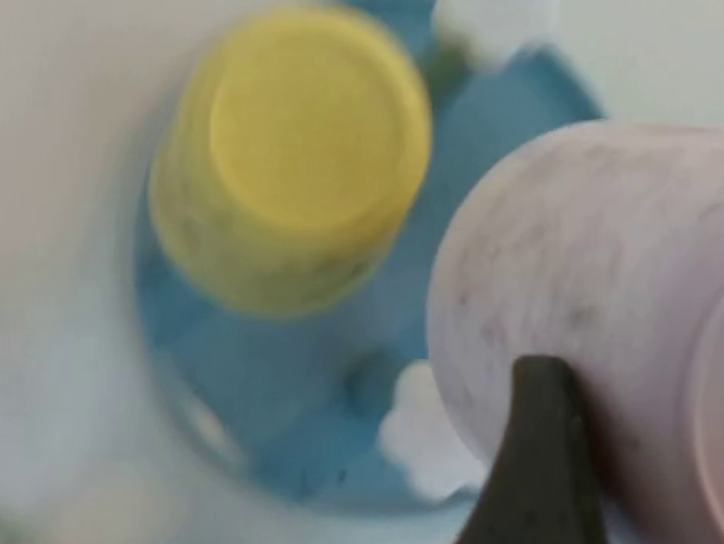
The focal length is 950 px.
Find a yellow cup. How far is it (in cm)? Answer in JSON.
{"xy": [294, 151], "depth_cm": 21.8}
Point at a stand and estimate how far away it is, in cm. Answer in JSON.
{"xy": [541, 102], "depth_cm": 40.0}
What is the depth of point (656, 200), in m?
0.126
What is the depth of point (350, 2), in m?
0.393
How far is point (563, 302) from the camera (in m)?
0.131
